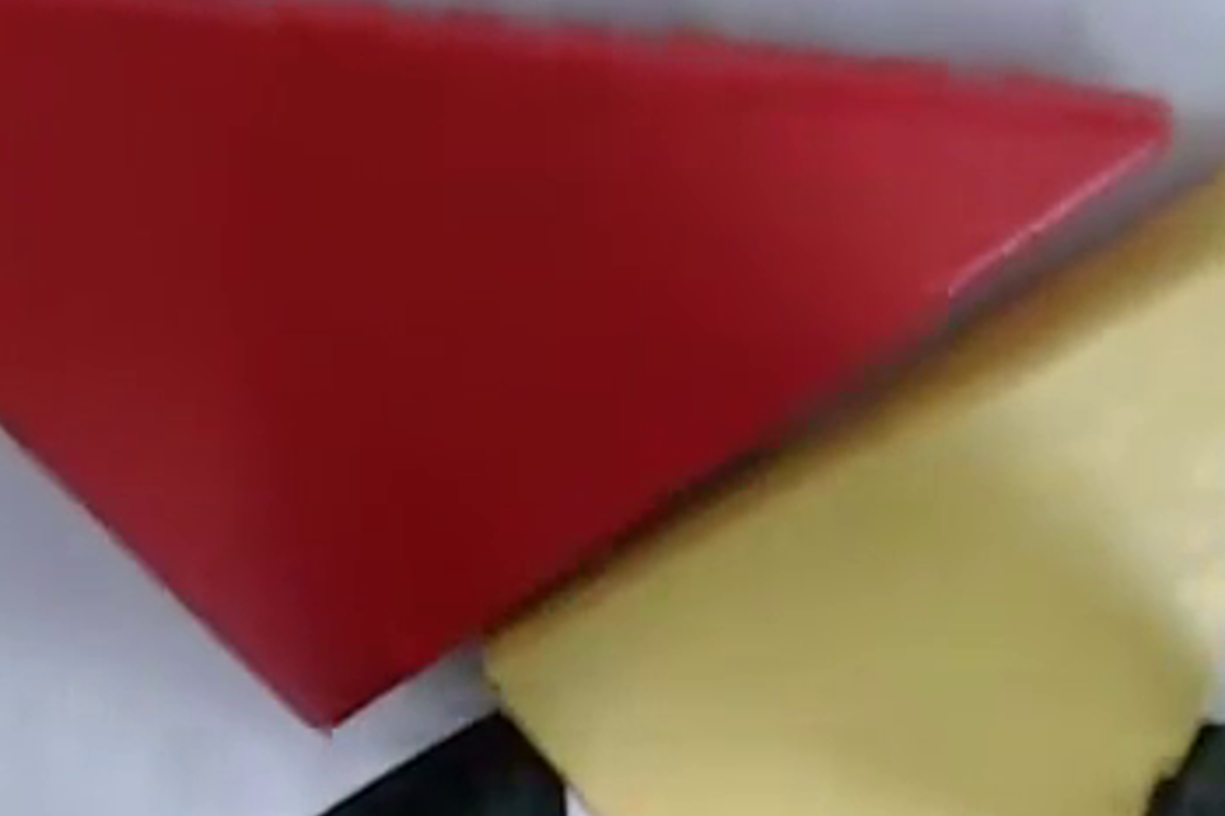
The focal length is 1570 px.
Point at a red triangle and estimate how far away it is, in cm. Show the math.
Location: (376, 309)
Endpoints: (274, 686), (352, 4)
Apparent size = √((352 - 274)² + (686 - 4)²) = 686 px
Actual size ≈ 4.7 cm
Distance = focal length × actual size / apparent size = 1570 × 4.7 / 686 = 10.8 cm
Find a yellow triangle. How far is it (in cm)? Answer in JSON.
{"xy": [873, 712], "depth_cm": 11.3}
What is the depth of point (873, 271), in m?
0.098
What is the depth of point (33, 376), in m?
0.102
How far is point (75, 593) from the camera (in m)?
0.120
